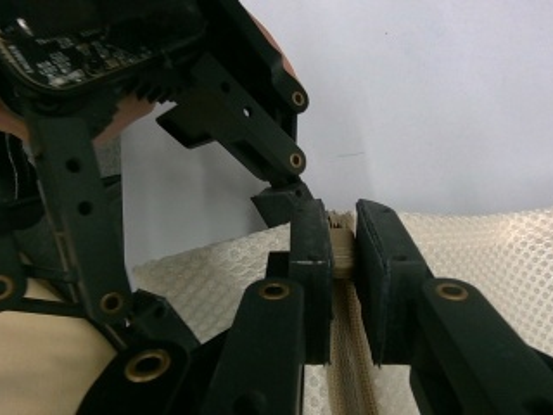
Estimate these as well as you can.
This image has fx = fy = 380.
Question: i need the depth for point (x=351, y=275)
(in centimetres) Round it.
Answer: 9

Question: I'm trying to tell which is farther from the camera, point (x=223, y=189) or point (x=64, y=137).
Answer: point (x=223, y=189)

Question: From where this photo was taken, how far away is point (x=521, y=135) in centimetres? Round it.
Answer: 19

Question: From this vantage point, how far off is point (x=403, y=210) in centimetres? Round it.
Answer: 18

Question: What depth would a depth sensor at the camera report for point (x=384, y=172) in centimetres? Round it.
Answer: 19

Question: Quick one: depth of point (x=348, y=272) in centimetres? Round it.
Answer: 9

